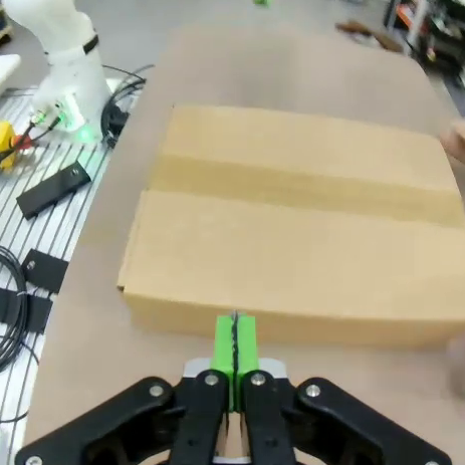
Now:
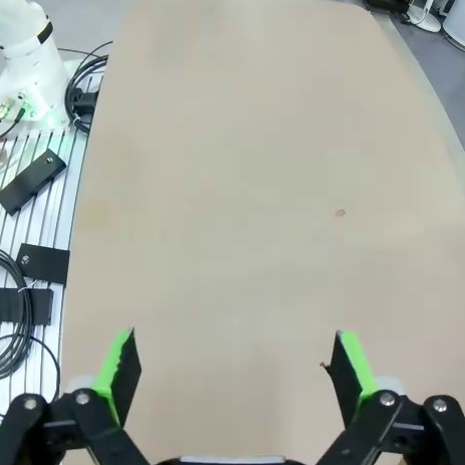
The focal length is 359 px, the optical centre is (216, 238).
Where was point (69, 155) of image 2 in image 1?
[96, 171]
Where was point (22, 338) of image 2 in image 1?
[12, 342]
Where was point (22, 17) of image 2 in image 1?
[70, 25]
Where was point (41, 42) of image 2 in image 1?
[85, 53]
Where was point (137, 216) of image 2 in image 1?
[143, 239]
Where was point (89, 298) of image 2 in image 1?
[78, 314]
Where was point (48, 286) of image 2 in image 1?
[48, 296]
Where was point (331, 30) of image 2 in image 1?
[377, 77]
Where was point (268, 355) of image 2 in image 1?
hidden
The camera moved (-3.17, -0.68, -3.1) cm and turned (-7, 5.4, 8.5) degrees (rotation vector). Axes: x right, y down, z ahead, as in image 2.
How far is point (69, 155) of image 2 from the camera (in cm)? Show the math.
In image 1: (96, 171)
Lens distortion: too large to triangulate
Depth by eye ≈ 68.2 cm
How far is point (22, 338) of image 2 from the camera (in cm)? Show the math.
In image 1: (12, 342)
Lens distortion: too large to triangulate
Depth by eye ≈ 51.5 cm
